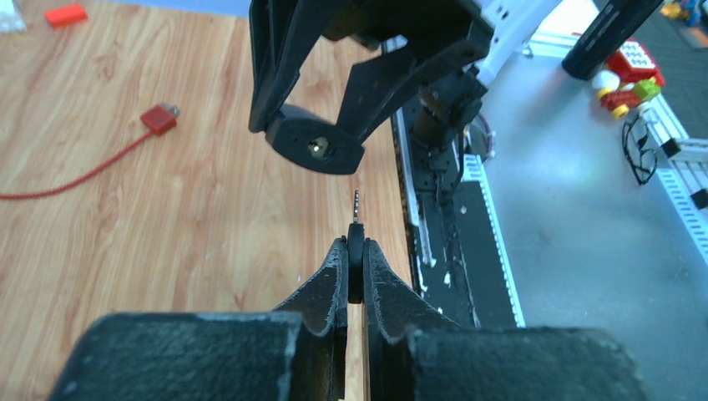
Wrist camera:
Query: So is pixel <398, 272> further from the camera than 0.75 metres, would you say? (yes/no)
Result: no
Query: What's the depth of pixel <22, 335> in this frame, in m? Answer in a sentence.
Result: The depth of pixel <22, 335> is 0.349 metres.
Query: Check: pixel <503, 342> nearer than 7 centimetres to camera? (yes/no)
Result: yes
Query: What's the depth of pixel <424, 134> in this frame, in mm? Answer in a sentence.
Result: Along the camera's viewing axis, pixel <424, 134> is 533 millimetres out.
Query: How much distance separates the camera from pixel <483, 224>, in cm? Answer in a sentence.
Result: The distance between the lens and pixel <483, 224> is 50.7 centimetres.
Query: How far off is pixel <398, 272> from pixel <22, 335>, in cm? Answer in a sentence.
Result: In the real scene, pixel <22, 335> and pixel <398, 272> are separated by 39.3 centimetres, point to point.
